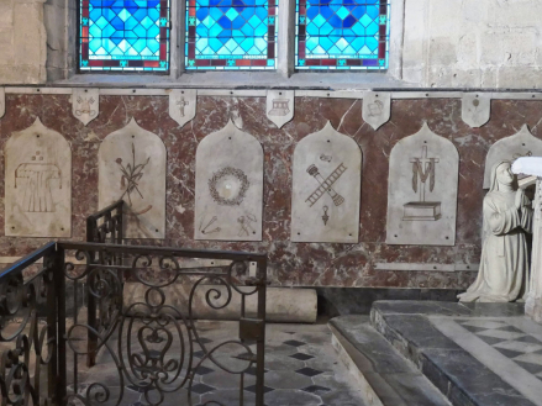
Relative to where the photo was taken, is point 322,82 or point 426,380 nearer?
point 426,380

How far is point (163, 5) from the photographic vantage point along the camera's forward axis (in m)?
6.26

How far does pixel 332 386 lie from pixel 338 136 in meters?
2.26

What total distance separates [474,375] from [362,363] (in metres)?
0.80

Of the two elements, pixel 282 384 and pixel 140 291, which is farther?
pixel 140 291

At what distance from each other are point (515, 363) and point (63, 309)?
2349mm

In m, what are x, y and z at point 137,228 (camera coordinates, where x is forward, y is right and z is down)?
(5.95, -1.08, 0.21)

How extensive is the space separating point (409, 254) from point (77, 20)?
11.1 feet

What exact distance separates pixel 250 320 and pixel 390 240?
310 cm

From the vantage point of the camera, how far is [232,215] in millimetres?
5938

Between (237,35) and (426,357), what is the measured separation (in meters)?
3.36

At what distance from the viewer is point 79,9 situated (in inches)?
247

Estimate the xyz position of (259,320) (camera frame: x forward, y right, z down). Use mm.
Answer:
(2975, -45, 474)

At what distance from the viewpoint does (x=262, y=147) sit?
590 cm

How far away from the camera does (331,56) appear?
20.4ft

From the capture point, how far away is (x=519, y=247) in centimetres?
543

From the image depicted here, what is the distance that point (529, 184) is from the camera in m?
5.30

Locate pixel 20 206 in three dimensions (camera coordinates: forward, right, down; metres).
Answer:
(5.91, -2.02, 0.03)

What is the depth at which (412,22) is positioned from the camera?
19.6 ft

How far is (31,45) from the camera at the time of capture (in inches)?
229
